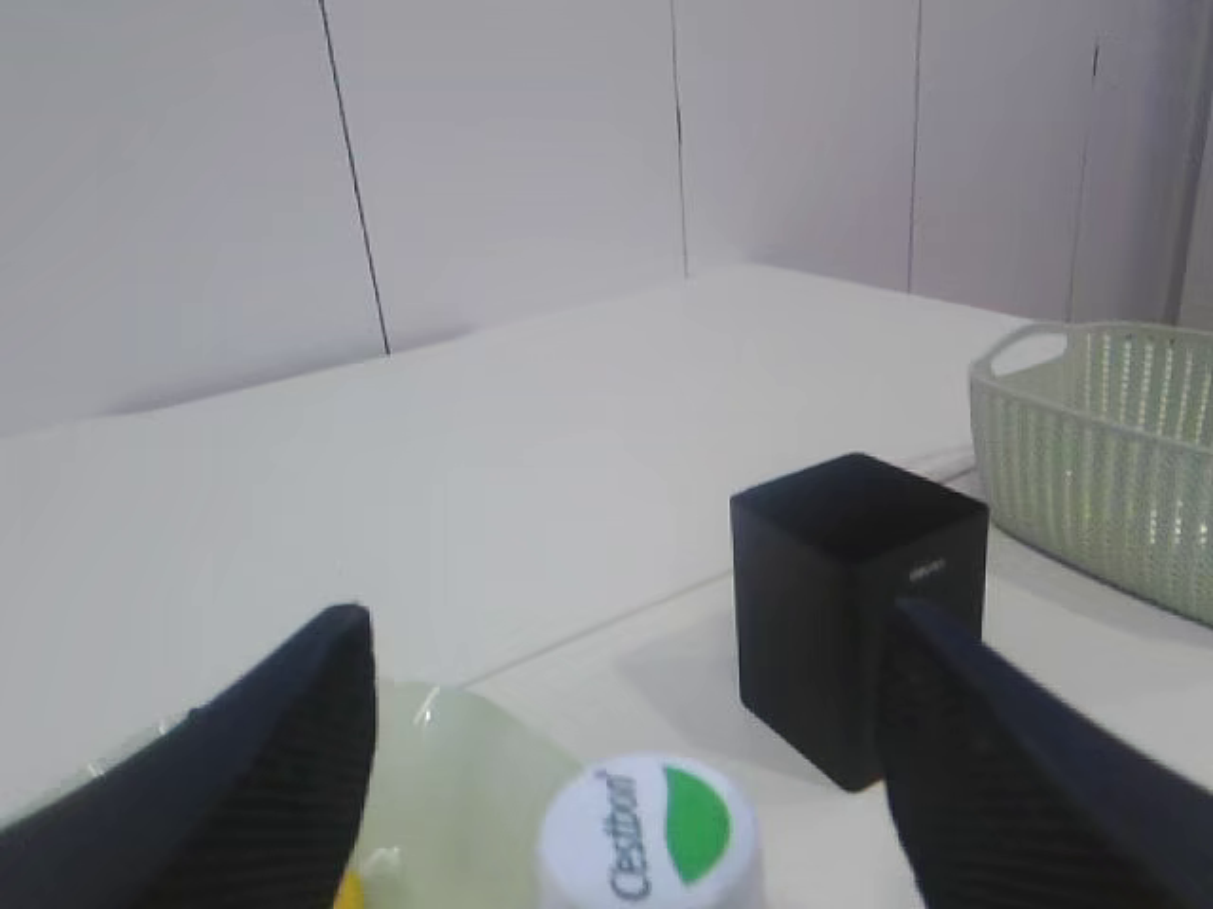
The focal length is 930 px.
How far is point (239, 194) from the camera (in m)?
0.89
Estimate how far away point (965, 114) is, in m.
1.22
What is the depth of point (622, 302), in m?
1.08
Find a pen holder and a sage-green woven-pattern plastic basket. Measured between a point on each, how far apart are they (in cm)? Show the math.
Pen holder: pixel (848, 534), depth: about 35.4 cm
Sage-green woven-pattern plastic basket: pixel (1092, 440), depth: about 45.0 cm
Offset across the image: about 14.5 cm
Depth offset = 45.0 - 35.4 = 9.6 cm
Straight-line distance = sqrt(offset across the image^2 + depth offset^2) = sqrt(14.5^2 + 9.6^2) = 17.4 cm
